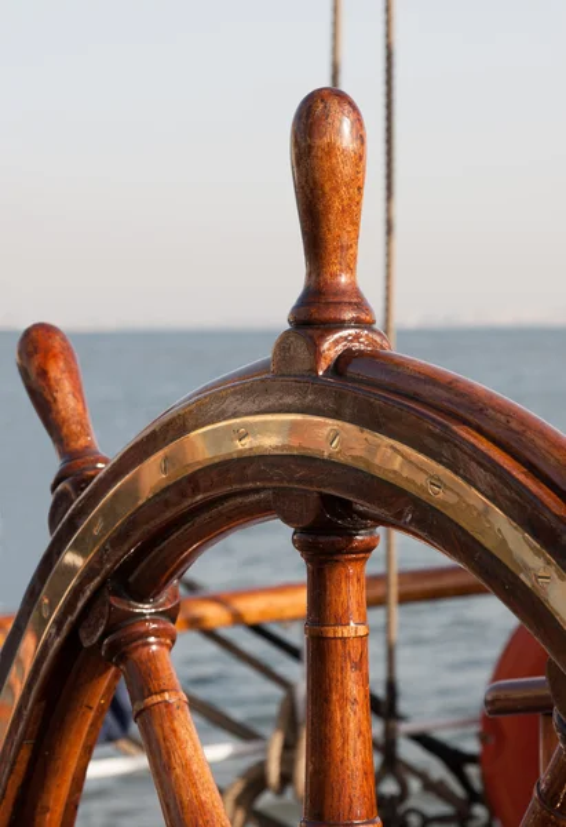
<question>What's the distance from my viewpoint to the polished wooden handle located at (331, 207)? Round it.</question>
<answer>5 ft</answer>
